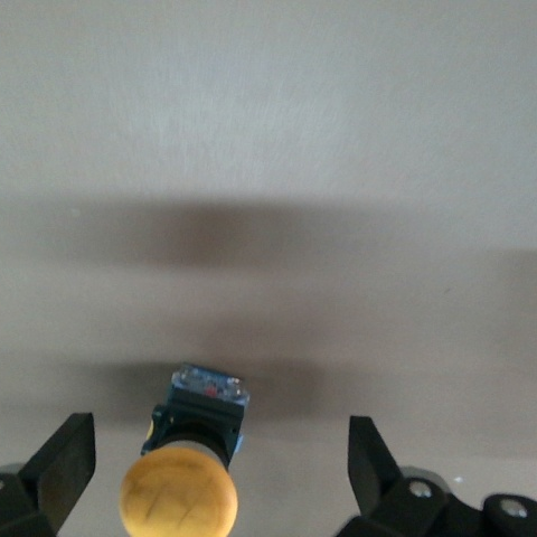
[request] Must the jaws be moved left so they line up with the yellow button? Return a boolean.
[reply] true
